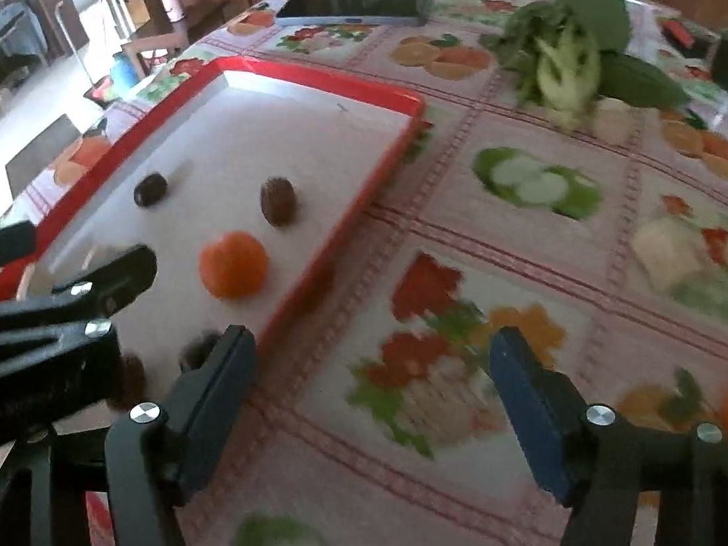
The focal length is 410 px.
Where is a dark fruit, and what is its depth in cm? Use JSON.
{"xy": [277, 193], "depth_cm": 22.8}
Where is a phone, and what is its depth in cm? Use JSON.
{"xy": [314, 7], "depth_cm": 41.0}
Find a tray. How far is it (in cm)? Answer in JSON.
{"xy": [244, 122], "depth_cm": 30.1}
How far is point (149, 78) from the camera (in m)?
0.365
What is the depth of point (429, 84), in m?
0.311
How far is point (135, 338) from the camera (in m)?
0.196
